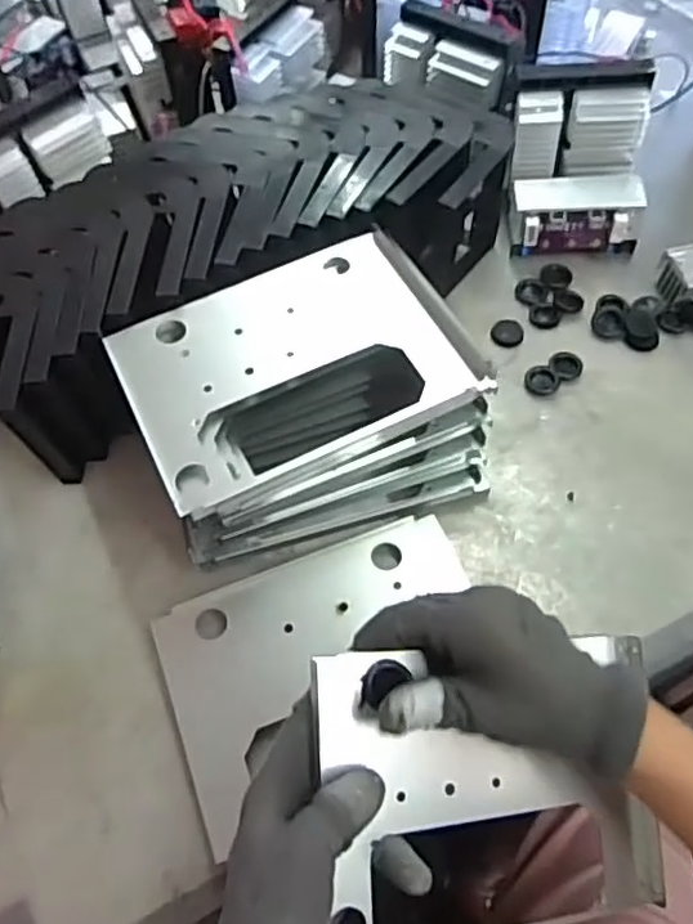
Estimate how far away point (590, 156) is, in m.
0.56
